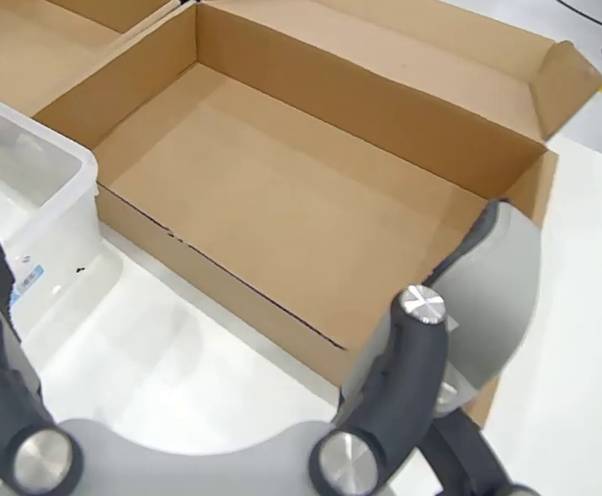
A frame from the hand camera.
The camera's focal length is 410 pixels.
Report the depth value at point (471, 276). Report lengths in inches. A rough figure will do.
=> 4 inches, roughly.
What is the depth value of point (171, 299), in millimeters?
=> Maybe 278 millimeters.
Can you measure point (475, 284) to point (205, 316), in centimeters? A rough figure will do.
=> Just about 21 centimeters.
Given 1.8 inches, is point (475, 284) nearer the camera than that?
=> no
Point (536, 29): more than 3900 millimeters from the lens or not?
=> no
